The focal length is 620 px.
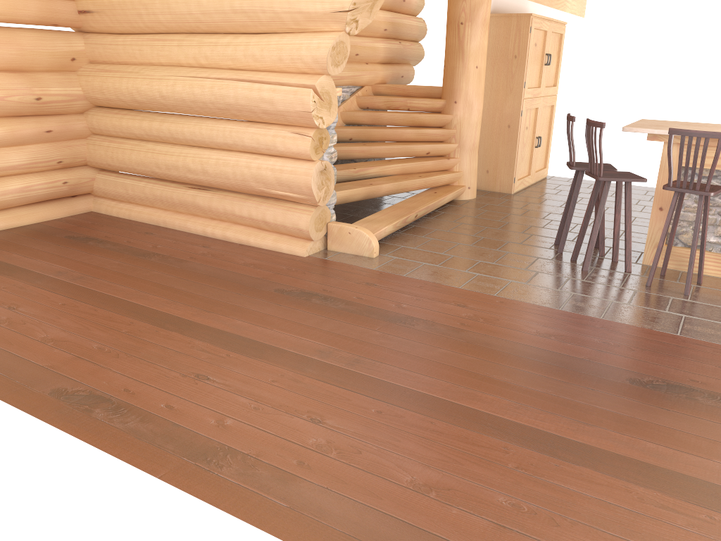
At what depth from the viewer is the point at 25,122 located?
21.1 ft

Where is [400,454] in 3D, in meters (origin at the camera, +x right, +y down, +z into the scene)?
(0.19, 0.87, 2.95)

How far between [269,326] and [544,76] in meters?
6.74

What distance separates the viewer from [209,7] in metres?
5.75

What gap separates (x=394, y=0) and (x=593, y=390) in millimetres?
6740

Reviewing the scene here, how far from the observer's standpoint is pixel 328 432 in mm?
3094

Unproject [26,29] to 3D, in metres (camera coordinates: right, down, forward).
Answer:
(-3.43, -2.47, 6.41)

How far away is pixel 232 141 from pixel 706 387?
4.43m

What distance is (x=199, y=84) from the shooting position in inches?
233

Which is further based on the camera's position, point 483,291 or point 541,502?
point 483,291

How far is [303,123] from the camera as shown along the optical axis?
556 cm

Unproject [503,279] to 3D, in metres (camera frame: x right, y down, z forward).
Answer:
(1.24, 0.08, 5.39)

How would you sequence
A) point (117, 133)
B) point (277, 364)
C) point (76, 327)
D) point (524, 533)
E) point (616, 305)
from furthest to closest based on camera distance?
1. point (117, 133)
2. point (616, 305)
3. point (76, 327)
4. point (277, 364)
5. point (524, 533)

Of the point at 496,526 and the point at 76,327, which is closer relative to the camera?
the point at 496,526

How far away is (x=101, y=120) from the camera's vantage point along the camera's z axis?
6.87 meters

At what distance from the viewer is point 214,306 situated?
463cm

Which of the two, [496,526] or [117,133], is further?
[117,133]

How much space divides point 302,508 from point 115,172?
18.7 feet

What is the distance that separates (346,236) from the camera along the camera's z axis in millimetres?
5924

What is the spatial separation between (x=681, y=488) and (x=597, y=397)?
0.79m

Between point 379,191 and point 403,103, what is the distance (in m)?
1.94

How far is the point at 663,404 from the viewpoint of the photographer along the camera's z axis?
345 cm

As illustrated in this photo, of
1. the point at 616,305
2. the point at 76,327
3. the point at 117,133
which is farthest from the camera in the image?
the point at 117,133
